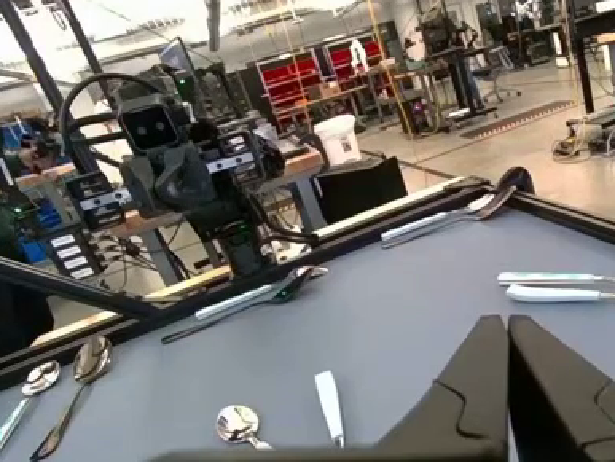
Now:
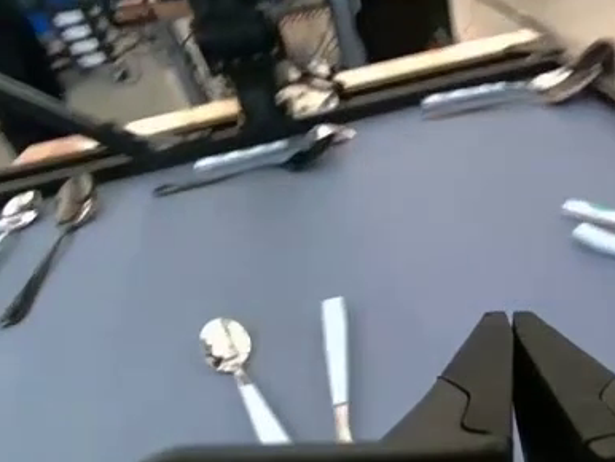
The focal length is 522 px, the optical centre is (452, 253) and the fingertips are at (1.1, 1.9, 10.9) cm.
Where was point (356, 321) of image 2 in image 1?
[346, 387]
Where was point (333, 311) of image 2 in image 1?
[324, 380]
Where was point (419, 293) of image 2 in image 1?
[393, 358]
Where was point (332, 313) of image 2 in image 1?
[323, 382]
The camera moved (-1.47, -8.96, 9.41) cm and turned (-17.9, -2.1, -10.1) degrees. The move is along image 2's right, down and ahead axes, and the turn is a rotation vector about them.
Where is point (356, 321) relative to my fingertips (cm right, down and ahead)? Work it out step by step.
In image 1: (346, 387)
Lens distortion: small
Corrected for the turn = (346, 387) rotated by (17.9, 2.1, 10.1) degrees = (361, 203)
Parallax in y = 203 - 321 = -118 px
Pixels from centre = 203 - 253 = -50 px
Depth = (focal length × move down - pixels from centre × move ahead) / parallax = (522 × (-8.96) - (-50) × 9.41) / (-118) = (-4677.12 - (-470.5)) / (-118) = -4206.62 / (-118) = 35.6 cm
Right of the camera = (x - centre x) × depth / focal length = (356 - 452) × 35.6 / 522 = -6.5 cm
Down from the camera = (y - centre y) × depth / focal length = (321 - 253) × 35.6 / 522 = 4.6 cm
Offset = (right, down, depth) - fingertips = (-6.5, 4.6, 35.6) - (1.1, 1.9, 10.9) = (-7.6, 2.7, 24.7) cm
Would the fingertips close on that exact spot? no
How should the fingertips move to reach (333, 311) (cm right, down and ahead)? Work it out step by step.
In image 1: (324, 380)
Lens distortion: small
Corrected for the turn = (324, 380) rotated by (17.9, 2.1, 10.1) degrees = (341, 193)
Parallax in y = 193 - 311 = -118 px
Pixels from centre = 193 - 253 = -60 px
Depth = (focal length × move down - pixels from centre × move ahead) / parallax = (522 × (-8.96) - (-60) × 9.41) / (-118) = (-4677.12 - (-564.6)) / (-118) = -4112.52 / (-118) = 34.9 cm
Right of the camera = (x - centre x) × depth / focal length = (333 - 452) × 34.9 / 522 = -8.0 cm
Down from the camera = (y - centre y) × depth / focal length = (311 - 253) × 34.9 / 522 = 3.9 cm
Offset = (right, down, depth) - fingertips = (-8.0, 3.9, 34.9) - (1.1, 1.9, 10.9) = (-9.1, 2.0, 24.0) cm
Would the fingertips close on that exact spot? no
